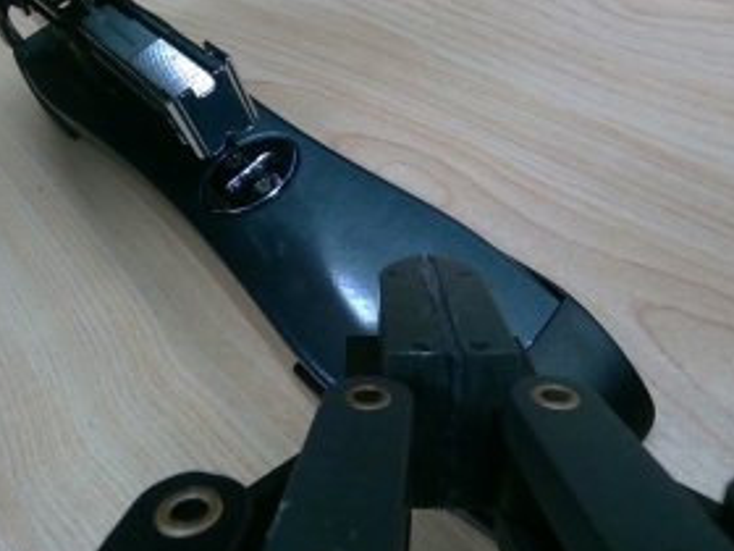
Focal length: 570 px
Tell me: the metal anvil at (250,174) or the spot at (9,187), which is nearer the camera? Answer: the metal anvil at (250,174)
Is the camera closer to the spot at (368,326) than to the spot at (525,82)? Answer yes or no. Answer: yes
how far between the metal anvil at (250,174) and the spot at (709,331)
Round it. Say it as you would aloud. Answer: eleven centimetres
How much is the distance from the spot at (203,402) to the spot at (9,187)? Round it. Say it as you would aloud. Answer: twelve centimetres
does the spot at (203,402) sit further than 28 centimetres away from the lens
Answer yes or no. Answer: no
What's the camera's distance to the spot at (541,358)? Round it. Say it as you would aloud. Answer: ten centimetres
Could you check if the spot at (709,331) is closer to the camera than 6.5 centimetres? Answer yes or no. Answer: no
